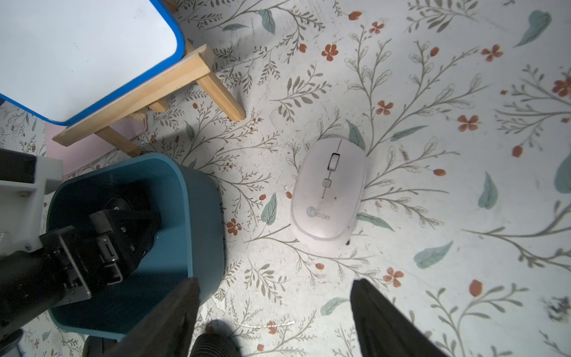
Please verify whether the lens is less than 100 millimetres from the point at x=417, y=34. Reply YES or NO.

NO

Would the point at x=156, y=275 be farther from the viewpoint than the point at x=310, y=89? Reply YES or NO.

YES

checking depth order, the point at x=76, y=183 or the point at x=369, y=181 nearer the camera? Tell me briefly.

The closer one is the point at x=369, y=181.

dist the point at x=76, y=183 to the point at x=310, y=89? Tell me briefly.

It comes to 302 millimetres.

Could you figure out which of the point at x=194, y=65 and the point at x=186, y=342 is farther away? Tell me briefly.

The point at x=194, y=65 sits farther back.

